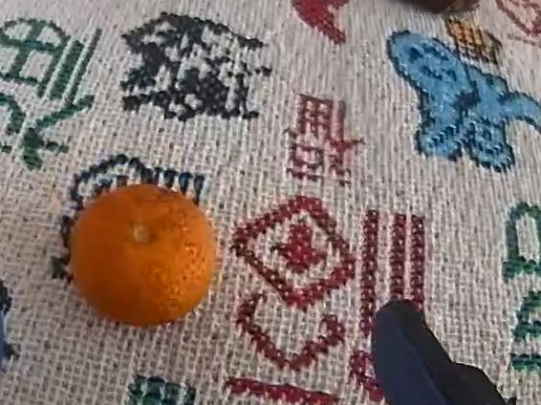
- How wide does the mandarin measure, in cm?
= 3.3
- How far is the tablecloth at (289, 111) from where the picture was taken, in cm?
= 17.5
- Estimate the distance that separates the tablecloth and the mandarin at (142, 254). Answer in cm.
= 7.5
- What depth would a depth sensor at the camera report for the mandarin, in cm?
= 12.0
